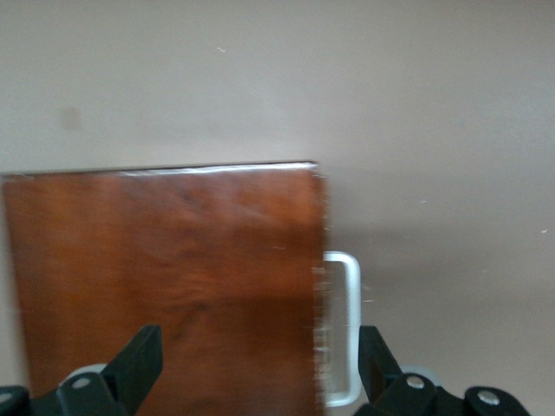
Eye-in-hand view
### Which object has the greater depth, the point at <32, 356> or the point at <335, 100>?
the point at <335, 100>

### Find which of the point at <467, 371> and the point at <257, 259> lies farther from the camera.
the point at <467, 371>

### Quick one: depth of the point at <264, 142>?
47.1 cm

### Give the 3D distance separating the point at <257, 259> and the point at <467, 371>.
44.6 cm

### Camera-to-point at <378, 214> range?
48.6 cm

